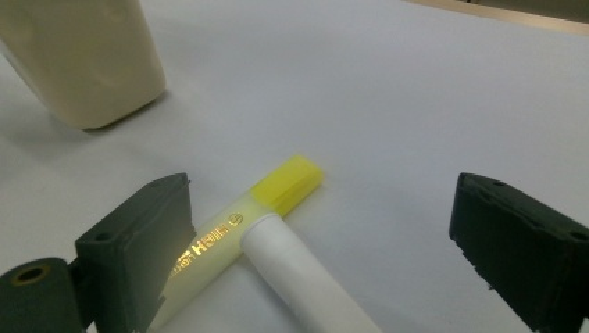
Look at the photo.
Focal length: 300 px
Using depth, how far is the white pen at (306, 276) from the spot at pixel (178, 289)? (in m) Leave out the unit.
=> 0.056
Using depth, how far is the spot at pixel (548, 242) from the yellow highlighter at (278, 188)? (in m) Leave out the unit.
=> 0.122
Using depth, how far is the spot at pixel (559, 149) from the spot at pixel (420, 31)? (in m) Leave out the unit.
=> 0.186
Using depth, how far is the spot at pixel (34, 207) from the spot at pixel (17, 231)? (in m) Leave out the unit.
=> 0.016
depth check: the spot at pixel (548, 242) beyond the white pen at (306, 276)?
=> no
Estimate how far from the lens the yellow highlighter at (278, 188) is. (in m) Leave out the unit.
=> 0.167
